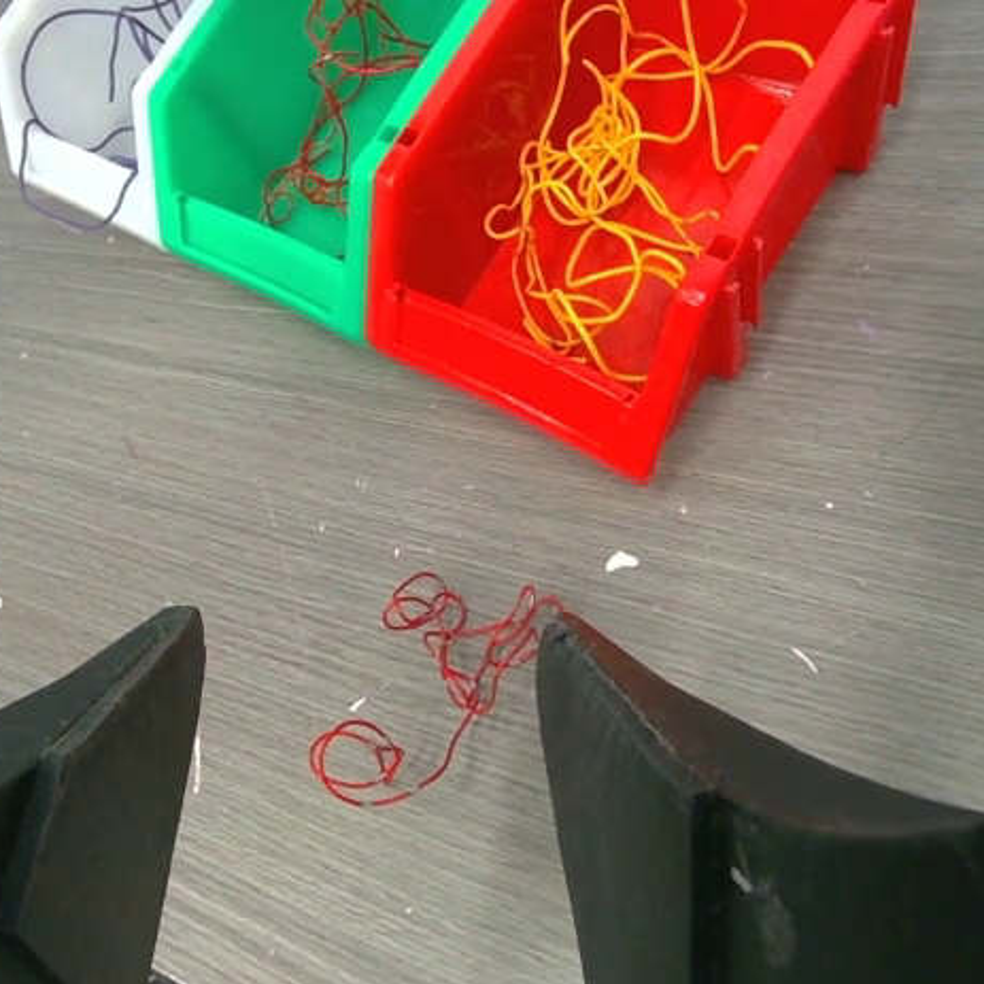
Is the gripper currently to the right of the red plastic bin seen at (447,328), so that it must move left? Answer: No
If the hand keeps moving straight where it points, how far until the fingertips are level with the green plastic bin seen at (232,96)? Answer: Roughly 0.302 m
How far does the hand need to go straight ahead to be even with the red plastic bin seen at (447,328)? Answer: Roughly 0.173 m
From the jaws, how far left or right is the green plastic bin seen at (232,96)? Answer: 0.059 m left
